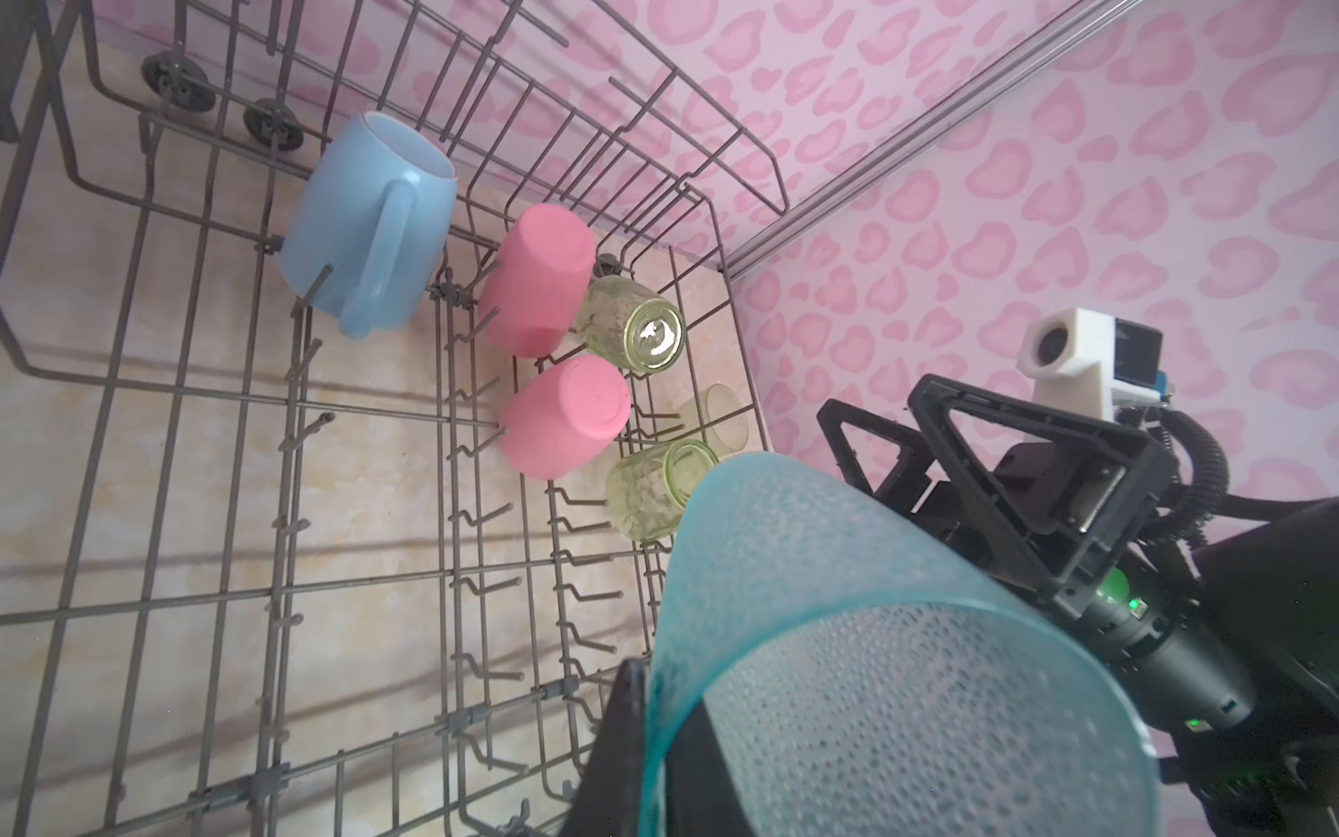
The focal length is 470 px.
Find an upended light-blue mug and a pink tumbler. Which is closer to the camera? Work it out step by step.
Upended light-blue mug: pixel (379, 199), depth ≈ 26.3 cm
Pink tumbler: pixel (565, 416), depth ≈ 31.5 cm
Depths: 26.3 < 31.5
Closer: upended light-blue mug
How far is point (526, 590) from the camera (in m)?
0.406
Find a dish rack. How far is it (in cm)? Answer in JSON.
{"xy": [188, 111], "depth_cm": 32.8}
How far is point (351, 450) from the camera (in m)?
0.346
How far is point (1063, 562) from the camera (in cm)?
16.9
